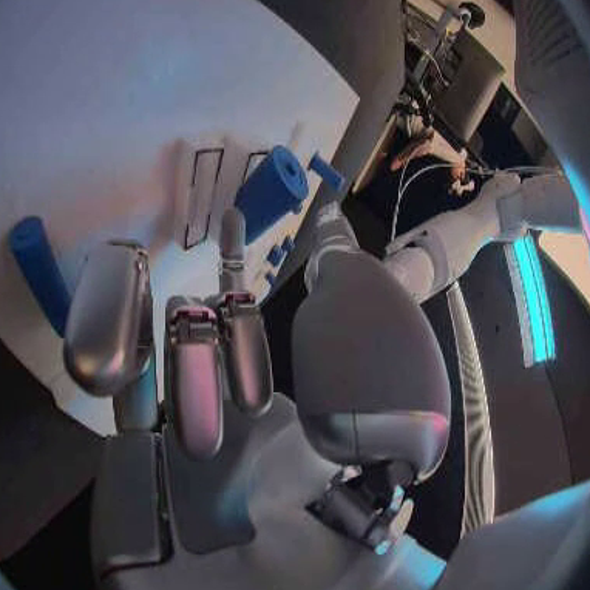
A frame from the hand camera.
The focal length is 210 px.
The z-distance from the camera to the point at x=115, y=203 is 7 centimeters.
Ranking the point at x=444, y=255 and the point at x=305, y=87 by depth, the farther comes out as the point at x=444, y=255.
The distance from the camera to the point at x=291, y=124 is 15 centimeters.
